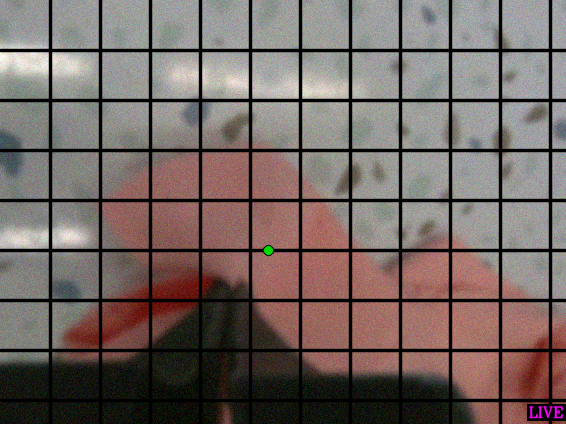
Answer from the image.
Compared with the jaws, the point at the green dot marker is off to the right.
